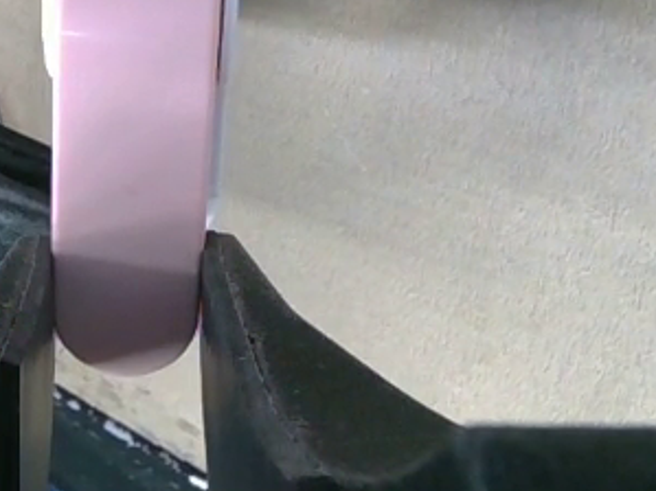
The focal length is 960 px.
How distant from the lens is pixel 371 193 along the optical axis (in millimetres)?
225

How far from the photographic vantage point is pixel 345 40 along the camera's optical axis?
8.10 inches

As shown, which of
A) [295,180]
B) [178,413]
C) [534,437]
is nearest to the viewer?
[534,437]

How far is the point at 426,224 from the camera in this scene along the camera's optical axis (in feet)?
0.725

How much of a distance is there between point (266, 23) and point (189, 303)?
0.314 feet

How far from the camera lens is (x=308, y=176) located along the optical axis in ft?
0.761

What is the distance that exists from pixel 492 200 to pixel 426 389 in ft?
0.199

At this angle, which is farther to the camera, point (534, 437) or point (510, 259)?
point (510, 259)

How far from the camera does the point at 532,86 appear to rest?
7.48 inches

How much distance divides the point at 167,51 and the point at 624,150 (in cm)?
9.8

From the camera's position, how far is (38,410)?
0.107m

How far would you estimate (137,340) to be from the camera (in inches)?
5.49

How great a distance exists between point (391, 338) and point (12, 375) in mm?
165

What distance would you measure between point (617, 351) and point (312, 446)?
0.154 m

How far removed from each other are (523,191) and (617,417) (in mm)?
55

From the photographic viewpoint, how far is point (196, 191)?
0.133 meters

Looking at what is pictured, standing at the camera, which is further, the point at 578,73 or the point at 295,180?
the point at 295,180

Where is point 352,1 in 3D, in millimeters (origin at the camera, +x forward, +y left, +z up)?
(200, -5, 51)

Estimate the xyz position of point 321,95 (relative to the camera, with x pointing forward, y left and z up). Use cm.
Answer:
(21.7, 0.2, 3.4)

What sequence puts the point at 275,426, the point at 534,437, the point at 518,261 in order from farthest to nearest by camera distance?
the point at 518,261 → the point at 275,426 → the point at 534,437

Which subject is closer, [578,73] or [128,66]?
[128,66]

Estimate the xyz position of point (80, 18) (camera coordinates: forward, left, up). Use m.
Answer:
(0.121, 0.033, 0.030)

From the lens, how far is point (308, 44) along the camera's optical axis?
21.2cm
